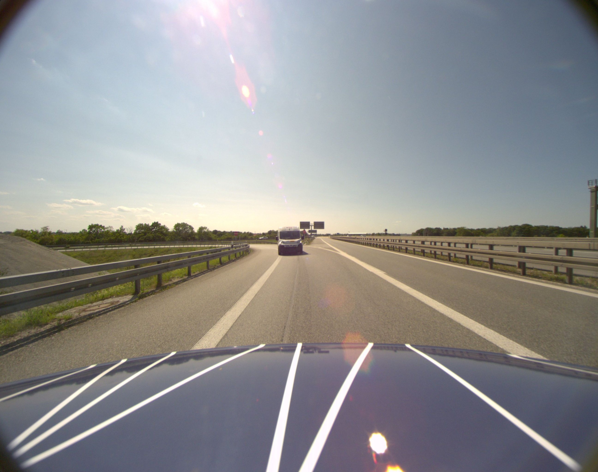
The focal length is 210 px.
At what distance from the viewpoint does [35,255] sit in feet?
101

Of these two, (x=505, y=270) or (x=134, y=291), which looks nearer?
(x=134, y=291)

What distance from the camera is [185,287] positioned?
23.7 ft

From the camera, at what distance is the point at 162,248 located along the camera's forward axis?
64.7 meters

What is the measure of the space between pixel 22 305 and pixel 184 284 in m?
4.40

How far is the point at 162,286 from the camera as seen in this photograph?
7441mm

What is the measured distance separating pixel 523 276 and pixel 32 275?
47.3m

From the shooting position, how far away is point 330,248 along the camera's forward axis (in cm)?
2524

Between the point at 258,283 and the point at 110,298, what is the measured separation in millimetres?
4358

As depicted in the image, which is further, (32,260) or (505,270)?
(32,260)

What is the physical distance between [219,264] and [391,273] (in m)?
9.77

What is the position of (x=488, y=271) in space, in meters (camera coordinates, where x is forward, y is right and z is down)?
(9.28, 8.33, 1.46)

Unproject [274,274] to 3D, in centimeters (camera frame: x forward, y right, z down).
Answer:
(905, -109, 157)

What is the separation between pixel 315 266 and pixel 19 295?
947 centimetres

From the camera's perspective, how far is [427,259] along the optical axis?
1361cm

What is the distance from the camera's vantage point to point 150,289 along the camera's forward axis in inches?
277

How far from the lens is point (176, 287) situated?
24.1 feet

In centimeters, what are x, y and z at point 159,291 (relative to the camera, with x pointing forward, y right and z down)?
(682, -458, 172)

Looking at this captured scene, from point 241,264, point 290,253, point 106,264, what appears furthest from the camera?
point 106,264

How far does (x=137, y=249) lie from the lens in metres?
65.2

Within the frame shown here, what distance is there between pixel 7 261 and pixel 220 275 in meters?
38.6

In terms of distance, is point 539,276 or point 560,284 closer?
point 560,284

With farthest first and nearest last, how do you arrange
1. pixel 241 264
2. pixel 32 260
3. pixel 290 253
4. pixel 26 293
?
pixel 32 260 → pixel 290 253 → pixel 241 264 → pixel 26 293
